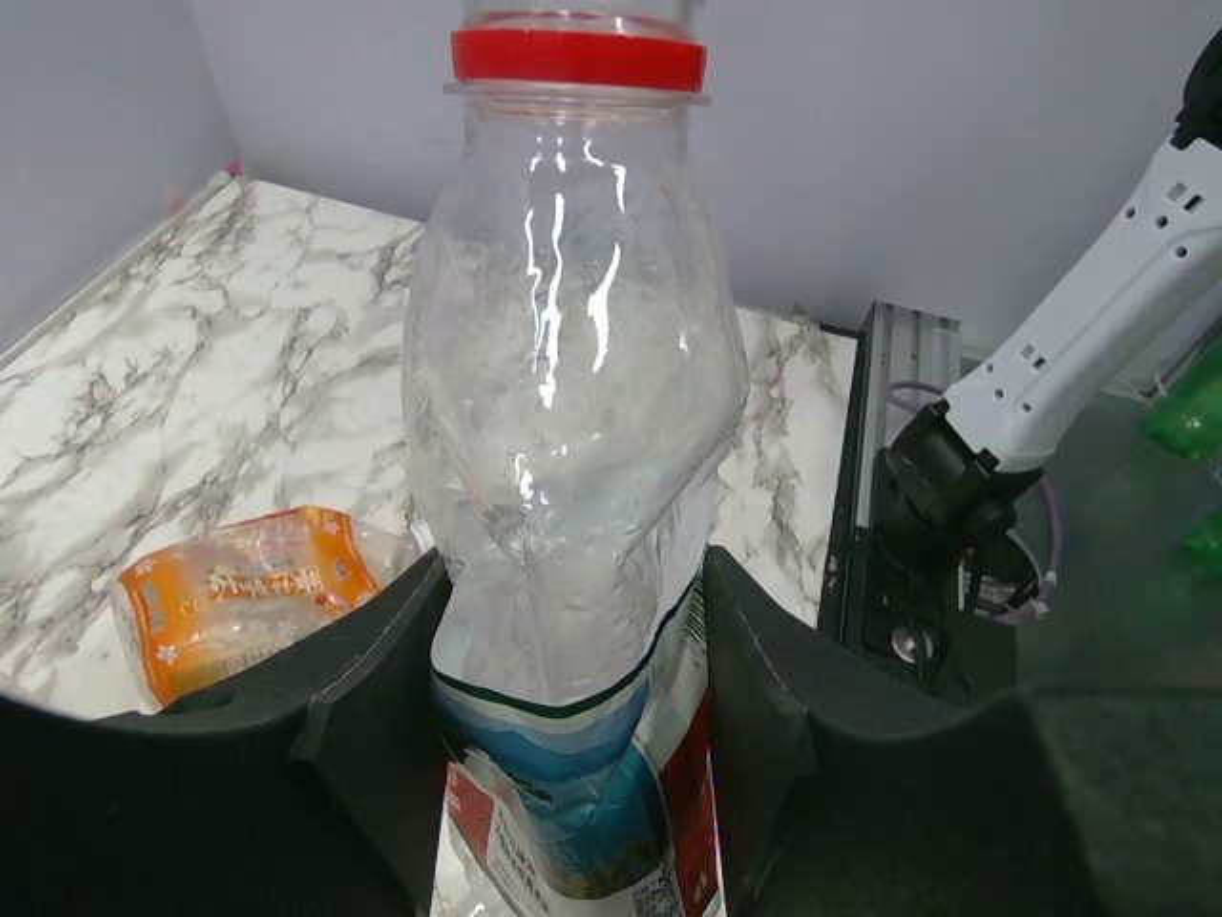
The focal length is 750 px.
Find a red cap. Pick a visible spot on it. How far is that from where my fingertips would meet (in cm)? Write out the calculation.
Where the fingertips would meet: pixel (583, 562), depth ≈ 14.9 cm
Red cap: pixel (541, 56), depth ≈ 7.9 cm
Ahead = object depth − fingertip depth = 7.9 − 14.9 = -7.0 cm
Right of the fingertips ≈ -0.1 cm
Down from the fingertips ≈ -6.2 cm
Straight-line distance = √(ahead² + right² + down²) = √((-7.0)² + (-0.1)² + (-6.2)²) = 9.4 cm
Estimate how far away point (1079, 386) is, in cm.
43.8
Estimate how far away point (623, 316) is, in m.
0.090
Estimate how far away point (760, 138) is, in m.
0.698
